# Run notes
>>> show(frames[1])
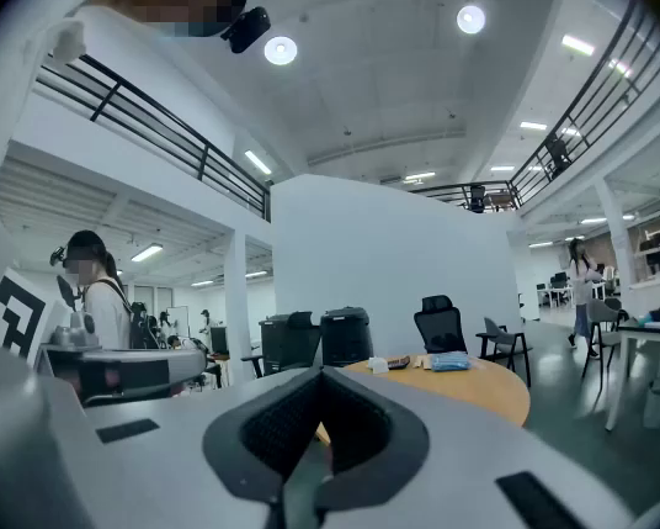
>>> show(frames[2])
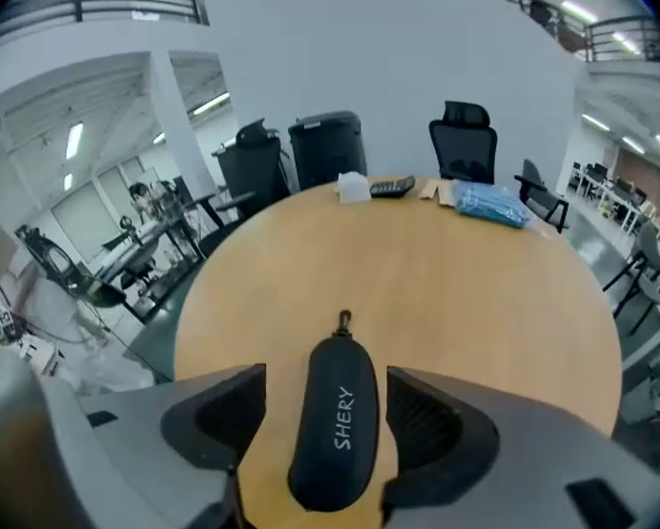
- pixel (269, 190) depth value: 1.0m
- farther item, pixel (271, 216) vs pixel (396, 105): pixel (396, 105)
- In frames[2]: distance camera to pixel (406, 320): 0.2m
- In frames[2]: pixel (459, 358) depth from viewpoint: 0.2m
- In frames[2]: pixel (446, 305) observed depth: 0.2m
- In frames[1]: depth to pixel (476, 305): 2.2m
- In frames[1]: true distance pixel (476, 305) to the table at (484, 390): 2.2m
